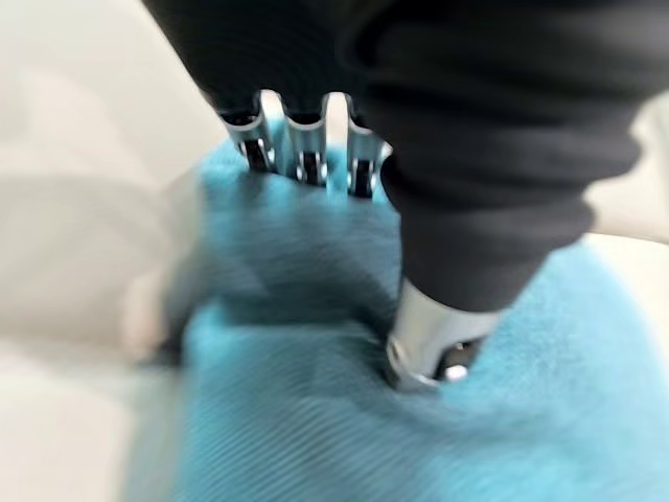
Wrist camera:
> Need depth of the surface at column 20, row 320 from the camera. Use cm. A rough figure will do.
9
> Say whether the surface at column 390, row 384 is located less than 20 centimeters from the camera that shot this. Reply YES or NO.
YES
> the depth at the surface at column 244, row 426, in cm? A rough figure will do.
10
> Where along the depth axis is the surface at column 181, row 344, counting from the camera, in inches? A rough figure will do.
5
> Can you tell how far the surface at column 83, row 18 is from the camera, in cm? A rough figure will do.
11
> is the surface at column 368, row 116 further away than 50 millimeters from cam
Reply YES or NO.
YES
